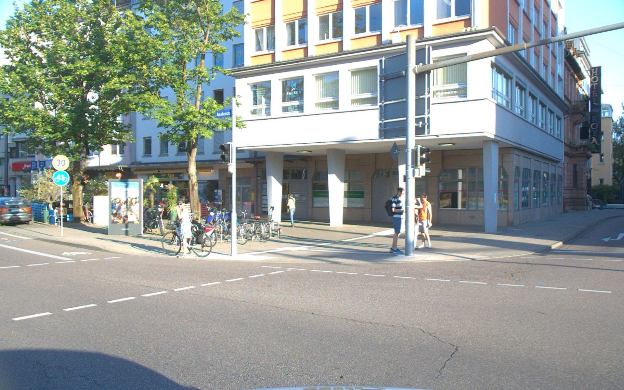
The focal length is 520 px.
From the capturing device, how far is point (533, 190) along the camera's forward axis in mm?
32427

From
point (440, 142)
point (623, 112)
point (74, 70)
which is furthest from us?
point (623, 112)

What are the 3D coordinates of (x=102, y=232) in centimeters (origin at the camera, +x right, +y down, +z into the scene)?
(-1007, 180, 2464)

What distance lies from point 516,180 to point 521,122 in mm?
3225

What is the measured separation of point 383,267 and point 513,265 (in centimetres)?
330

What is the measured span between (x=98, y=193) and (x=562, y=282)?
1153 inches

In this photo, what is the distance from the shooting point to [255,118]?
92.1 ft

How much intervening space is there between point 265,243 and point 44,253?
7379 millimetres

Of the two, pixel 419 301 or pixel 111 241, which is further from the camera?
pixel 111 241

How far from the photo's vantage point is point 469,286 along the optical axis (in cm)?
971

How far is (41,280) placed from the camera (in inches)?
399

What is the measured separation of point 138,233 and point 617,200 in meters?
51.5

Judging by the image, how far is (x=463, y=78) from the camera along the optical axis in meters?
22.7

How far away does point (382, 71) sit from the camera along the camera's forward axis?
1703 cm

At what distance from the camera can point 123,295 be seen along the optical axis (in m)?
8.65

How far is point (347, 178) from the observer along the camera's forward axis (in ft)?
112

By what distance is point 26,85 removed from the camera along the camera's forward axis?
31255 mm

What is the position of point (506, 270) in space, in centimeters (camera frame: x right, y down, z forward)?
(434, 172, 1204)

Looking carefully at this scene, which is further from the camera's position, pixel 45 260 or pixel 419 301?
pixel 45 260

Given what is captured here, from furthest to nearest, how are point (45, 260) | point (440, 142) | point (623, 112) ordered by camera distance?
point (623, 112) → point (440, 142) → point (45, 260)

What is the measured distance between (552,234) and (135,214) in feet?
59.2

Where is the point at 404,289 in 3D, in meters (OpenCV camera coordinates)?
(1.55, 1.64, 9.30)

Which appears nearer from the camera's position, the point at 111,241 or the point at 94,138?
the point at 111,241
